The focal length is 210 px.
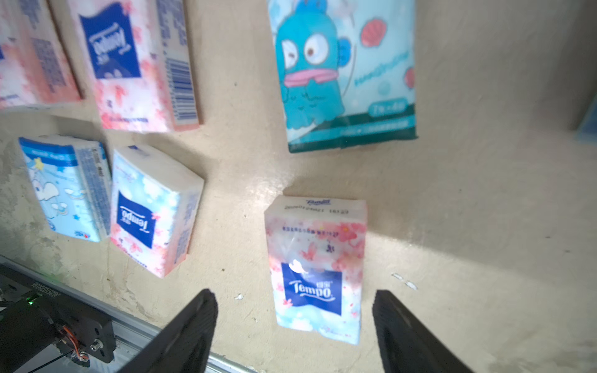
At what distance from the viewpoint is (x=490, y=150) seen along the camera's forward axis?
99mm

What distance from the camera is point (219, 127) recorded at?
0.439ft

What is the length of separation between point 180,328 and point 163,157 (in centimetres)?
11.2

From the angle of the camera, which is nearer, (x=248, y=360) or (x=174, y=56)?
(x=174, y=56)

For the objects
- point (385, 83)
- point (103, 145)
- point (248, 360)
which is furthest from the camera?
point (248, 360)

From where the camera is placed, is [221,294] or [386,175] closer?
[386,175]

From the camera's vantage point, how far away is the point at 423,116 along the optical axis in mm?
102

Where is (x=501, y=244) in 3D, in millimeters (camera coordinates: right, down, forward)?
(108, 30, 110)

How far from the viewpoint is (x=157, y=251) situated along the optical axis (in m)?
0.144

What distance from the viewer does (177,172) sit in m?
0.140

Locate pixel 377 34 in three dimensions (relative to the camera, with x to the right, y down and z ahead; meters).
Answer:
(0.029, -0.050, 0.074)

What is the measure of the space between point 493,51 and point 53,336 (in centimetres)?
46.9

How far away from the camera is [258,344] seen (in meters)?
0.189

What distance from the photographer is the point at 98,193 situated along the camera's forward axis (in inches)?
6.47

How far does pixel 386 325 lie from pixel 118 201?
0.171 m

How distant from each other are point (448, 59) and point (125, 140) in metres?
0.209

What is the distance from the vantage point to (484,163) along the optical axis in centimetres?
10.1

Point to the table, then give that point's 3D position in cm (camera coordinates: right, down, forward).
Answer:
(485, 226), at (9.9, 2.0, 10.9)
